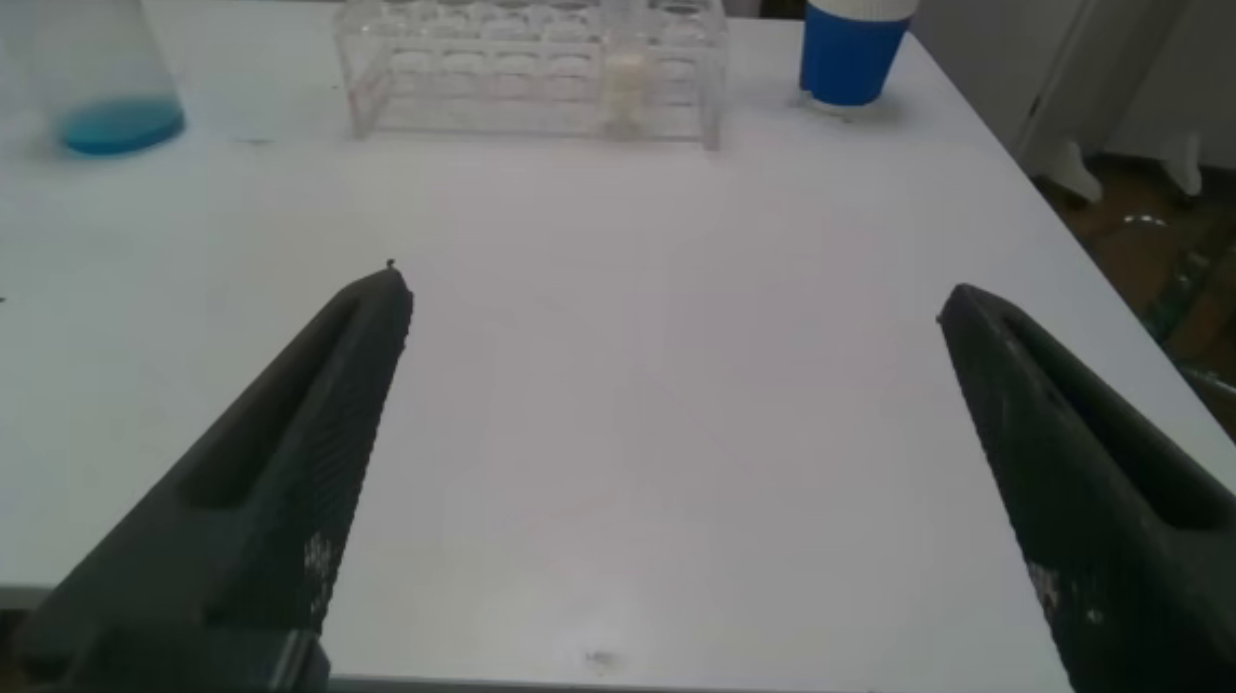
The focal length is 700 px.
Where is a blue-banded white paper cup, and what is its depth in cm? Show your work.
Location: (861, 11)
Edges: (807, 27), (904, 36)
Size in pixels = sqrt((904 - 807)^2 + (36 - 27)^2) = 97 px
Physical size: about 6.3 cm
Depth = focal length * physical size / size in pixels = 700 * 6.3 / 97 = 45.5 cm
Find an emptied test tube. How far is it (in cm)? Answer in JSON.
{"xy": [619, 96], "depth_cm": 44.8}
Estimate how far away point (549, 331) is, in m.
0.33
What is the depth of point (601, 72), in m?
0.44
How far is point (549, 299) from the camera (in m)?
0.34
